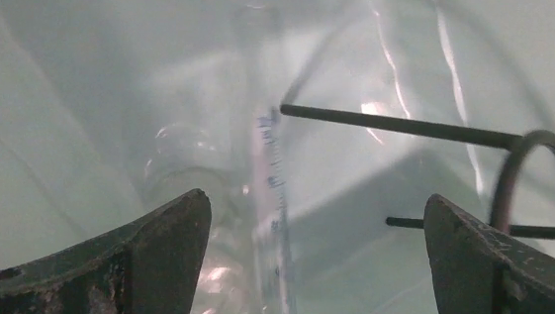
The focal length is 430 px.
> What's the distance from my viewpoint to point (x=190, y=284)? (in millimeters) Just the number.
134
> Pick the farther one: point (x=280, y=279) or point (x=142, y=250).
point (x=280, y=279)
> Find which of point (x=130, y=297) and point (x=385, y=41) lies farther from the camera.
point (x=385, y=41)
> i need the depth for point (x=356, y=158)
(in millimeters) Just the number.
251
> What distance is point (x=320, y=295) from the camera at? (in millimeters) Just the number.
284
> distance from point (x=190, y=284) to point (x=385, y=41)? (in millimeters) Just the number.
163
